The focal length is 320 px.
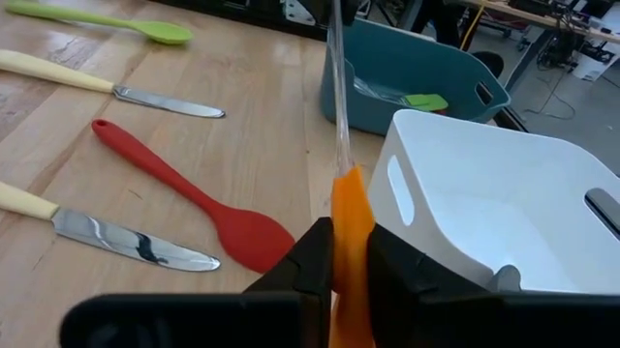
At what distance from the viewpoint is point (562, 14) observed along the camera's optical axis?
6.510 ft

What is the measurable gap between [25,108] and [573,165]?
48.5cm

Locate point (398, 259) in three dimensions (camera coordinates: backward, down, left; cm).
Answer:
(-7.2, 2.0, -2.0)

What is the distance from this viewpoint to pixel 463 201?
0.32 meters

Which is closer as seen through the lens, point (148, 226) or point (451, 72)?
point (148, 226)

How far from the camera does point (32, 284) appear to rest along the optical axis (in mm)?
170

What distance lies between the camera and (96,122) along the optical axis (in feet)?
0.83

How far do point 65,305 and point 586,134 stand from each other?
353.9 centimetres

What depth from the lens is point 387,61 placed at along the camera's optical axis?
0.43 meters

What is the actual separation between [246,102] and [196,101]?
2.08 inches

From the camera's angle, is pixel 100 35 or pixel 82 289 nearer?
pixel 82 289

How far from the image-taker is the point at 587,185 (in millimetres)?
274

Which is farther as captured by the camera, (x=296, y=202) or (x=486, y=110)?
(x=486, y=110)

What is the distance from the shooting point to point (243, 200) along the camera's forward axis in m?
0.25

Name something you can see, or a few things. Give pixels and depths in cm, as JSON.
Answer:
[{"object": "orange blade", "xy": [349, 215], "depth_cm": 9.4}]

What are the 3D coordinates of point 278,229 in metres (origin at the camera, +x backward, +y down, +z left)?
(-0.236, 0.042, 0.025)

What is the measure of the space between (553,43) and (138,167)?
10.447 feet

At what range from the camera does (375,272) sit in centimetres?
8.0
